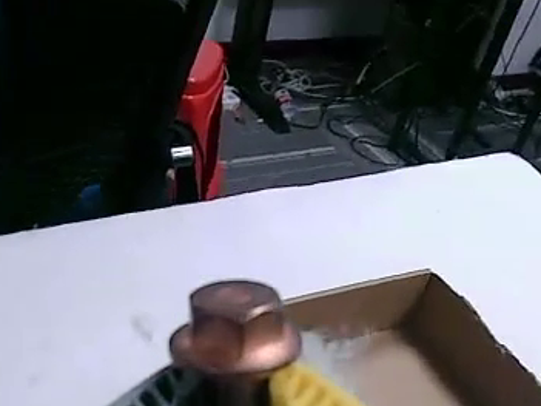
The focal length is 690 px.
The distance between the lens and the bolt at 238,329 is 112 millimeters.
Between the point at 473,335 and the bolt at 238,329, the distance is 375 millimeters.
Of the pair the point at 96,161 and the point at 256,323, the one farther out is the point at 96,161.
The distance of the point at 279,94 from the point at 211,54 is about 762 millimeters.
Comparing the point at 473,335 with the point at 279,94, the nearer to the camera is the point at 473,335.
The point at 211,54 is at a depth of 1540 millimeters.
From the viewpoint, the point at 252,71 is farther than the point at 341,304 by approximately 1833 millimeters.
